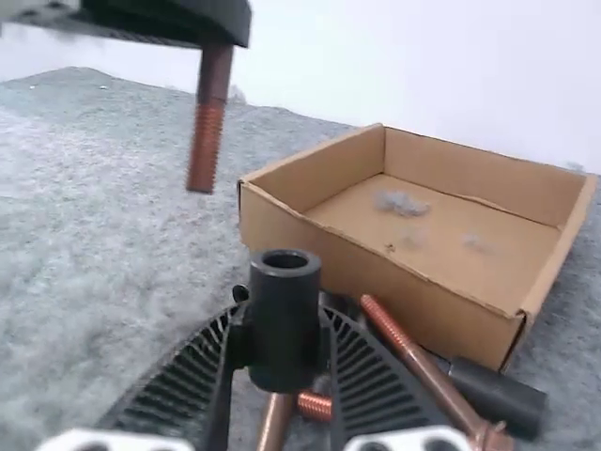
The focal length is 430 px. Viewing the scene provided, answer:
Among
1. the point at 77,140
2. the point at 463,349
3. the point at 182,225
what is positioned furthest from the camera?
the point at 77,140

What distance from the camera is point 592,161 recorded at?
1.109ft

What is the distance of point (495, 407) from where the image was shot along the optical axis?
153mm

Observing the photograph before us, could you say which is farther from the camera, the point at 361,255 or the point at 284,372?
the point at 361,255

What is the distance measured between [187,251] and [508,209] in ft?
0.675

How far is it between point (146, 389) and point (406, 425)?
0.051 m

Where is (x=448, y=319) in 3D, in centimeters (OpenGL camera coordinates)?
(6.1, -3.9, -17.0)

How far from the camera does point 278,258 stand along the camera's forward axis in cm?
11.6

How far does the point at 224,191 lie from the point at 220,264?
8.3 centimetres

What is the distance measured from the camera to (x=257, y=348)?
10.8cm

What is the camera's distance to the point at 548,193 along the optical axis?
259 mm

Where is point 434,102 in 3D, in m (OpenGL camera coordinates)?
(0.121, 0.106, -0.376)

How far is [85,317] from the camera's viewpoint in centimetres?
20.4

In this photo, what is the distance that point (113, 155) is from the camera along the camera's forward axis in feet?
1.160

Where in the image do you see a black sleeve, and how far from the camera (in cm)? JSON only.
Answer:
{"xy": [283, 282], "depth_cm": 10.3}

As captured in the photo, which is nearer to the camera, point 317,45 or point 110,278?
point 110,278

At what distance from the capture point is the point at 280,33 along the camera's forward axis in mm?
413

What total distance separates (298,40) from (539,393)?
0.358 metres
